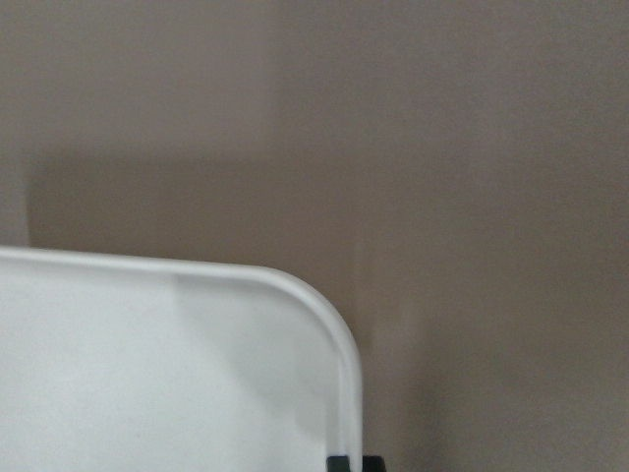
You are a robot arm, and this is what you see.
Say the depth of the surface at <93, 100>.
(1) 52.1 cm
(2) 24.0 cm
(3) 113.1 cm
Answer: 2
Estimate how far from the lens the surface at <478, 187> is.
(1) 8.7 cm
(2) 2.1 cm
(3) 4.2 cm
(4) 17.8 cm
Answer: 4
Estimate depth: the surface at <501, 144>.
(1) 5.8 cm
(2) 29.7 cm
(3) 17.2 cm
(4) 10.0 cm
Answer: 3
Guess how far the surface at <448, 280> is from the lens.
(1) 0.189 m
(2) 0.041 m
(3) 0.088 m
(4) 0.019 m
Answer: 1
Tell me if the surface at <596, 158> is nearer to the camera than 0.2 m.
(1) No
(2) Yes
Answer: 2
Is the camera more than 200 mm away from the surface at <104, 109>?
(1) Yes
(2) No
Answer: 1
